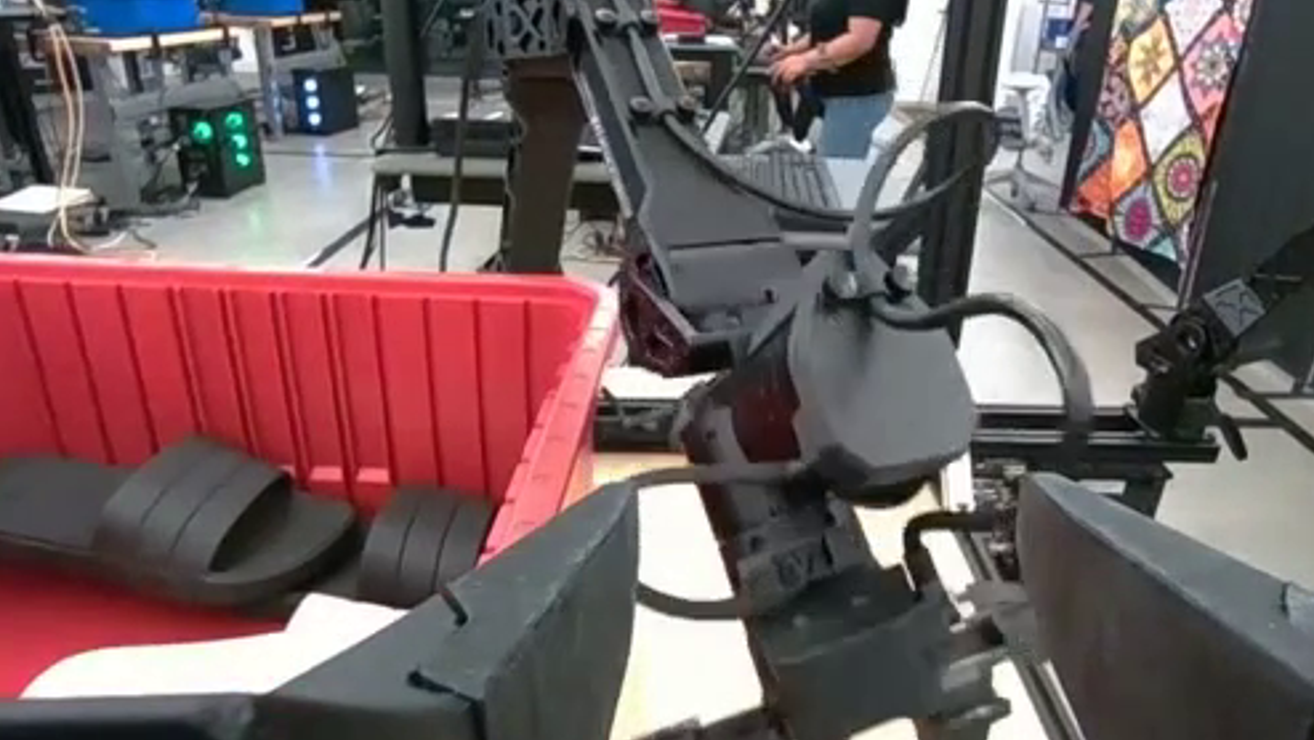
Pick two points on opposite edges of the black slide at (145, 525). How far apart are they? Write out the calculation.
True size ≈ 8.0 cm
Opposite edges: (132, 586), (162, 451)
Size in pixels = √((162 − 132)² + (586 − 451)²) = 138 px
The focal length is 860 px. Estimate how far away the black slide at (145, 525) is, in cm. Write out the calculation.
Depth = focal length × true size / size in pixels = 860 × 8.0 / 138 = 49.9 cm
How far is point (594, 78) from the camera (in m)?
0.407
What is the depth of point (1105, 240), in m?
4.281
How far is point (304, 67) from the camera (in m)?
5.285
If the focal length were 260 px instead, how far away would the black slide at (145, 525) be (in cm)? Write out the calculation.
Depth = focal length × true size / size in pixels = 260 × 8.0 / 138 = 15.1 cm
